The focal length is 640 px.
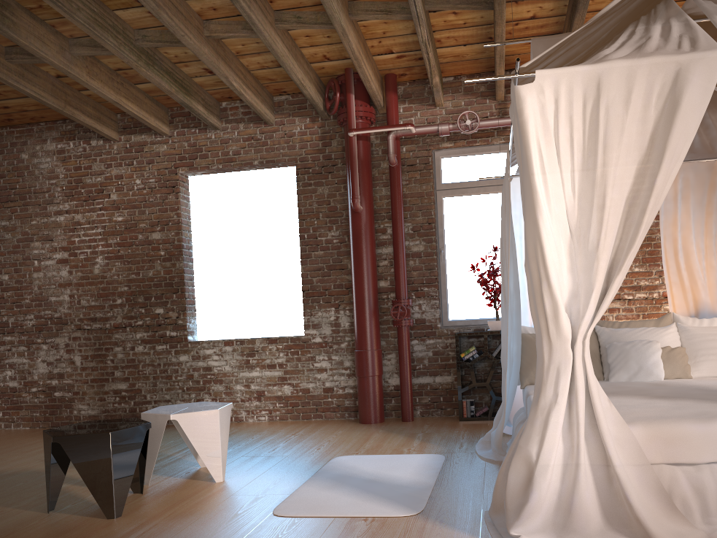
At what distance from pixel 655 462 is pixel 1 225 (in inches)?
285

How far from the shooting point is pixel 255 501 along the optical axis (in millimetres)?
3735

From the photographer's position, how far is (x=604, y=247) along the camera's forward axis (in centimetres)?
275

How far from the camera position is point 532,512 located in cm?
268

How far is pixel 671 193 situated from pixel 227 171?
14.6 feet

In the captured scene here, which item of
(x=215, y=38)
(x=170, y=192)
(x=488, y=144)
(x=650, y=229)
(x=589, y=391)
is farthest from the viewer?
(x=170, y=192)

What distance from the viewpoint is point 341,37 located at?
16.7 feet

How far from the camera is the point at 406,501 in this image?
347cm

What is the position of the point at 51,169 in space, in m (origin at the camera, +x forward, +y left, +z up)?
(7.41, 3.37, 1.08)

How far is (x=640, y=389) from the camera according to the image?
3.90 meters

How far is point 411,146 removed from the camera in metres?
6.56

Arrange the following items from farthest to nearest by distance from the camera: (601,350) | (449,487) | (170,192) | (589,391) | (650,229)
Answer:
(170,192) → (650,229) → (601,350) → (449,487) → (589,391)

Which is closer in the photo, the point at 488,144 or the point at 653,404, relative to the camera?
the point at 653,404

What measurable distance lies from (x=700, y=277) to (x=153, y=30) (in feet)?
15.5

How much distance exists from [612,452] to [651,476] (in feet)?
0.69

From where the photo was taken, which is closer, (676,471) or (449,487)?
(676,471)

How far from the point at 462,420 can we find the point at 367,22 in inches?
141

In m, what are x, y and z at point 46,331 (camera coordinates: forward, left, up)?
(7.32, 3.46, -0.71)

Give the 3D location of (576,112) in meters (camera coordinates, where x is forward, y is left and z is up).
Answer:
(2.84, -0.96, 0.68)

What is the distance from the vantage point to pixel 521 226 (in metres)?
5.06

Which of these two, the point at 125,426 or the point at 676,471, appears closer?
the point at 676,471

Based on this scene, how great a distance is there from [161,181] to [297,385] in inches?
104

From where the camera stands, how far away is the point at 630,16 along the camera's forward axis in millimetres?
3301
